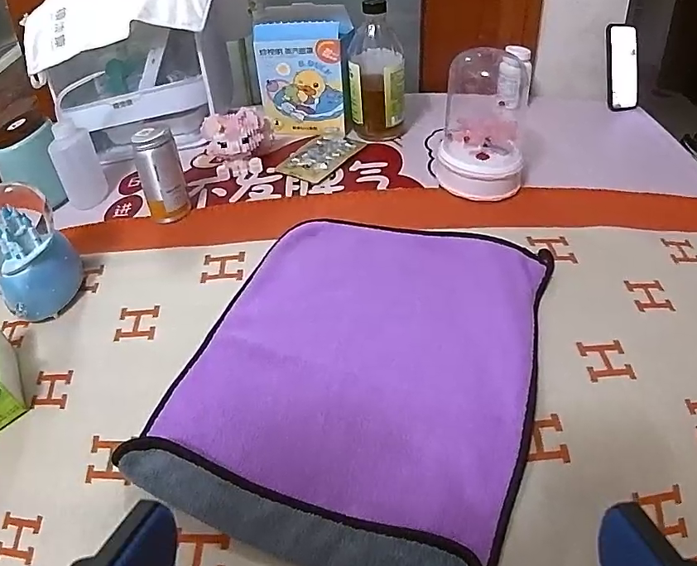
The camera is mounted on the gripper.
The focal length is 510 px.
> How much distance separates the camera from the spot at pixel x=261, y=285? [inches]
19 inches
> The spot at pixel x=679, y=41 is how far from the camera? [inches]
92 inches
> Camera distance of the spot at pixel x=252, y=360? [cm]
43 centimeters
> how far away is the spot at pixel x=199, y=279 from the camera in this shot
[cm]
51 centimeters
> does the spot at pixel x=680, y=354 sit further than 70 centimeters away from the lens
no
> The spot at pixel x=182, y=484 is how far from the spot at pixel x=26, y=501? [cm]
16 centimeters
